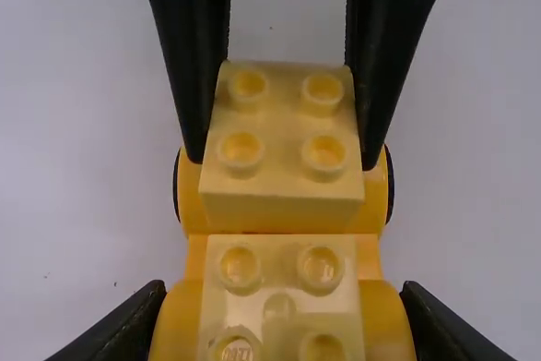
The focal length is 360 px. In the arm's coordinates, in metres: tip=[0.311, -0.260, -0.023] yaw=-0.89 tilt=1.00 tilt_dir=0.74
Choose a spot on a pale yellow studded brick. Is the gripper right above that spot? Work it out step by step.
Pale yellow studded brick: at (279, 283)
Going straight down, the gripper lands at: (279, 302)
Gap right in the image ≈ 0.003 m
Gap up in the image ≈ -0.001 m
Image right, in the arm's axes = (cos(yaw), sin(yaw)) = (cos(-0.89), sin(-0.89)) = (0.629, -0.777)
Image up, in the arm's axes = (-sin(yaw), cos(yaw)) = (0.777, 0.629)
Move = gap right · image right + gap up · image up = 0.003 · (0.629, -0.777) + (-0.001) · (0.777, 0.629) = (0.001, -0.003) m
Goal = tip + move = (0.311, -0.260) + (0.001, -0.003) = (0.312, -0.263) m
Distance to move = √(0.001² + (-0.003)²) = 0.003 m
Lined up (within 0.02 m)? 0.003 < 0.02, so yes
